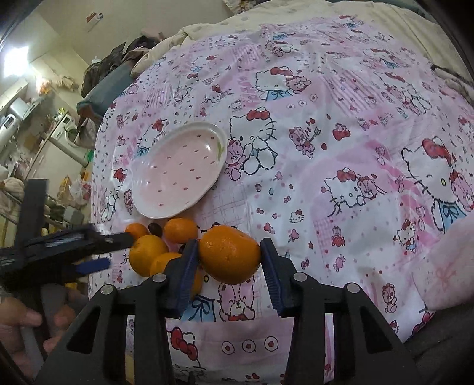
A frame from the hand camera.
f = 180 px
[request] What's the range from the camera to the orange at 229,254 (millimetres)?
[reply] 106 millimetres.
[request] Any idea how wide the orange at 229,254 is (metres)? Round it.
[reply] 0.04 metres.
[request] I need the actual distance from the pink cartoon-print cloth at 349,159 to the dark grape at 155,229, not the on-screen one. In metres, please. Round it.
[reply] 0.30 metres.
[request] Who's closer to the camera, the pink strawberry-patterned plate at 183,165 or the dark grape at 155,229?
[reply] The dark grape.
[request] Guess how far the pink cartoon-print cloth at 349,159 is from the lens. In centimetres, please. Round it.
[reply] 19 centimetres.
